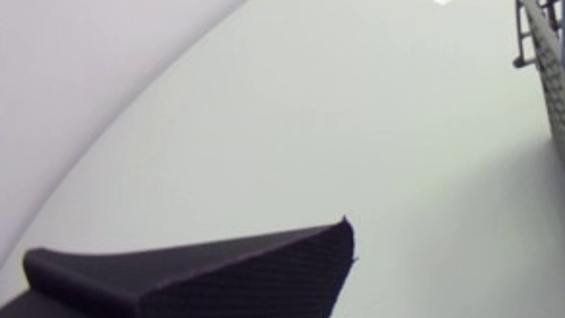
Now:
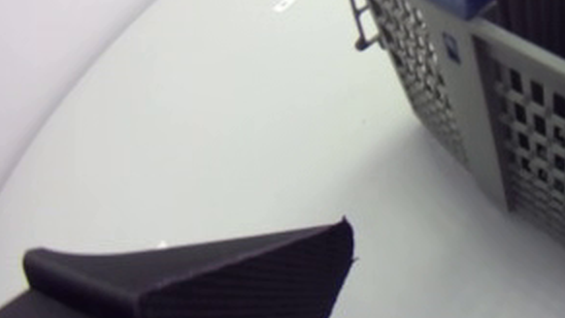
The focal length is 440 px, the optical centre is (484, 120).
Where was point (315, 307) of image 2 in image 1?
on the gripper
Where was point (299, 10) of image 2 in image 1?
[465, 6]
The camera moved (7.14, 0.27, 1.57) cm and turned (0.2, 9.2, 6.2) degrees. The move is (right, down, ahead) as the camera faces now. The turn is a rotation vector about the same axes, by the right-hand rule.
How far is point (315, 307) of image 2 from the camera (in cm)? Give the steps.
In image 1: it moves with the camera, so can't triangulate
Estimated depth: about 8.2 cm
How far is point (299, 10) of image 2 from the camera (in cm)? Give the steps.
In image 1: (465, 6)
Lens distortion: too large to triangulate
Estimated depth: about 33.9 cm
